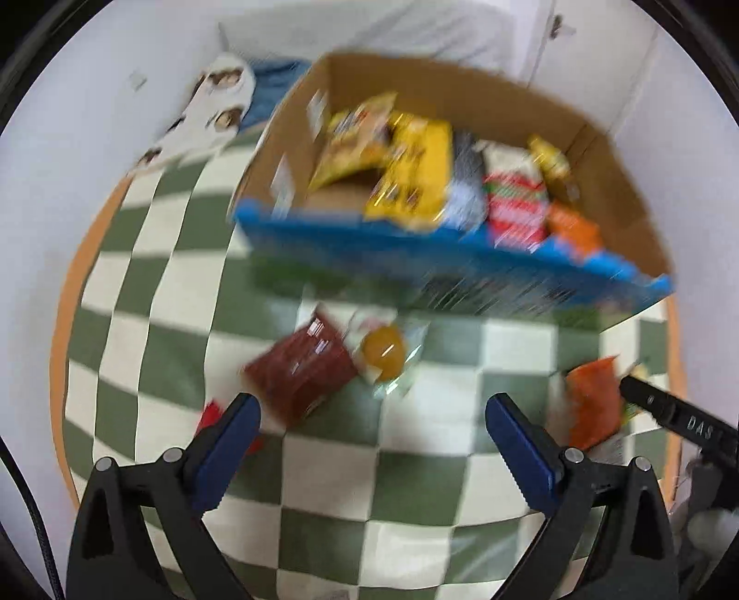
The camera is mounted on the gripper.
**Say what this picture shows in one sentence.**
A gripper's view of a checked table with snack packets scattered in front of an open cardboard box that holds more packets.

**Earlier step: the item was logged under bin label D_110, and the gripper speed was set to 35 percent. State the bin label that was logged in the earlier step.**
D_110

**what depth is the round orange sweet seen at x=384, y=351 at
Give it in cm.**
About 20.6cm.

**is the camera less than 7cm away from point x=251, y=189
Answer yes or no.**
No

**distance from camera to the red-and-white pack seen at x=513, y=208 in cm?**
Looks like 22.2cm.

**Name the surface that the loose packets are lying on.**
A green-and-white checked tabletop

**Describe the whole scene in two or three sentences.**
An open cardboard box with a blue front edge holds several colourful snack packets on a table with a green-and-white checked covering. More packets lie on the table in front of the box, including a dark red one and an orange-red one. Two black gripper fingers reach in from the bottom, and a white door and pale walls are visible behind.

